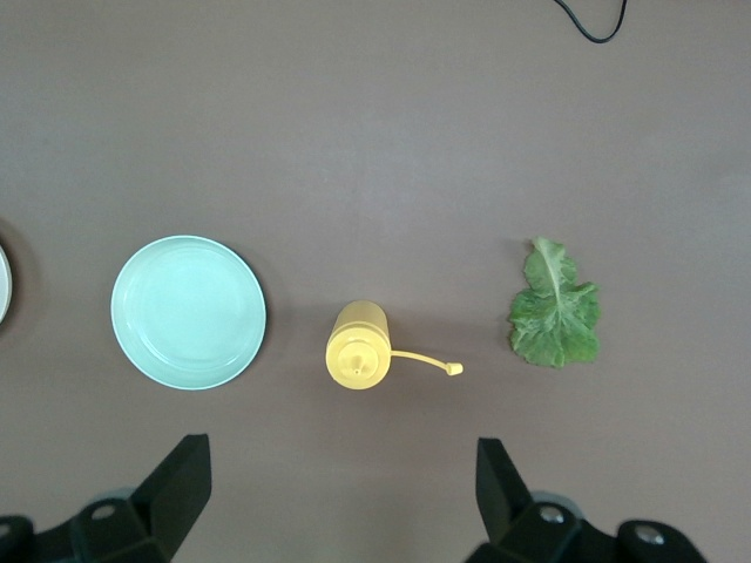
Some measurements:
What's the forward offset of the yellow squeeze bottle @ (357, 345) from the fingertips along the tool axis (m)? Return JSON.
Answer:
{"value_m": 0.259}
